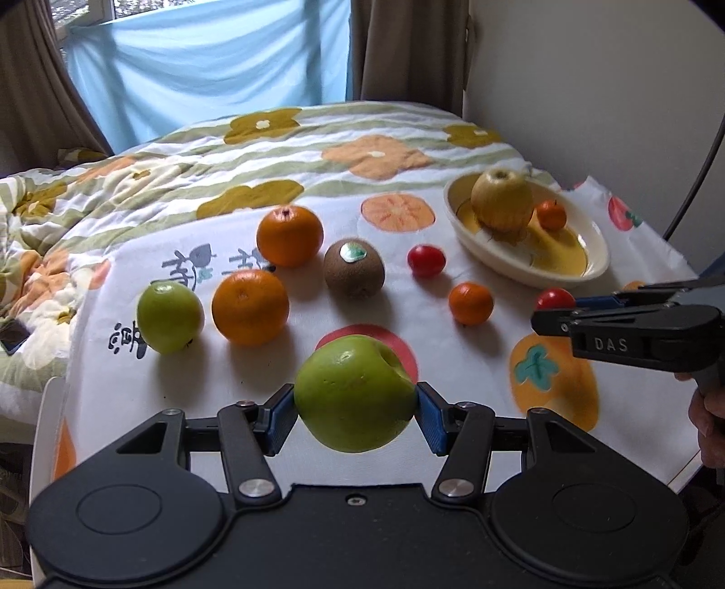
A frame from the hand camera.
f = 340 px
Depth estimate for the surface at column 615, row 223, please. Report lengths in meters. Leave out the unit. 0.378
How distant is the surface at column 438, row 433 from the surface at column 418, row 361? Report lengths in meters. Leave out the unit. 0.144
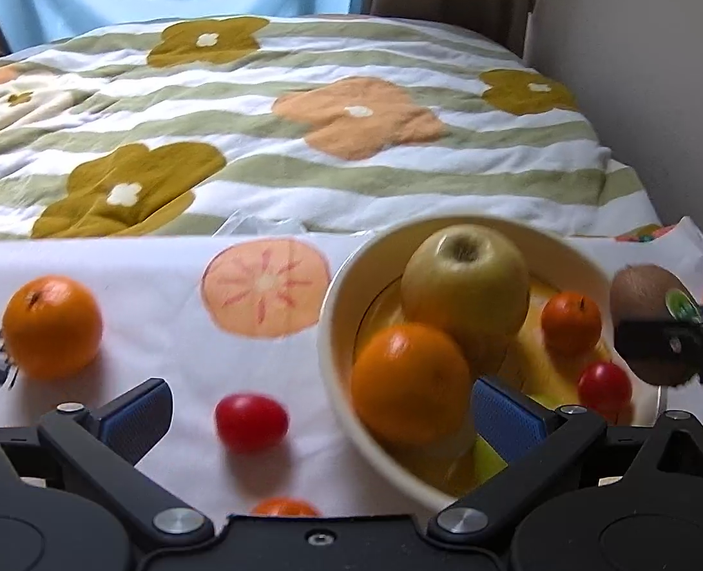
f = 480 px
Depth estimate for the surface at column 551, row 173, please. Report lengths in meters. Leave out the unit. 0.712
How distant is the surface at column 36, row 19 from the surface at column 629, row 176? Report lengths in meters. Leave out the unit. 1.703
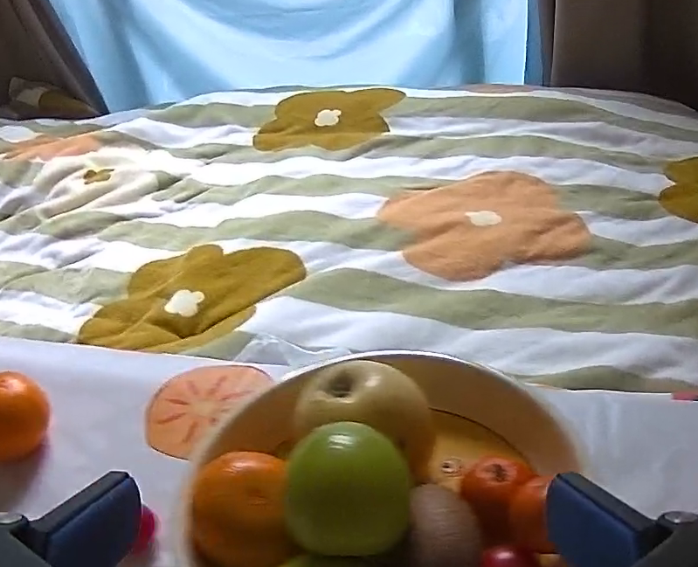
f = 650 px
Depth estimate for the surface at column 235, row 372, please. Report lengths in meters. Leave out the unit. 0.421
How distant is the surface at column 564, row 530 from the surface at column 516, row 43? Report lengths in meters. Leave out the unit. 1.576
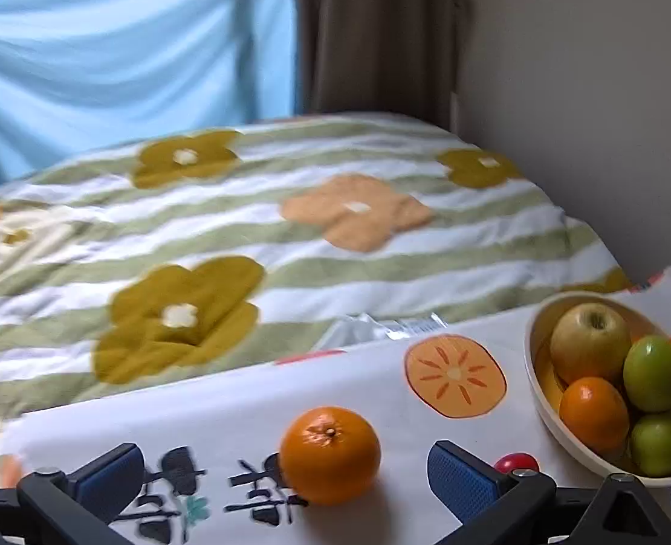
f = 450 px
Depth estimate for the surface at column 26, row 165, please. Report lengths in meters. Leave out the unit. 1.232
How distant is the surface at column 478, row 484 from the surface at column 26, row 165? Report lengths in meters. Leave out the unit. 1.609
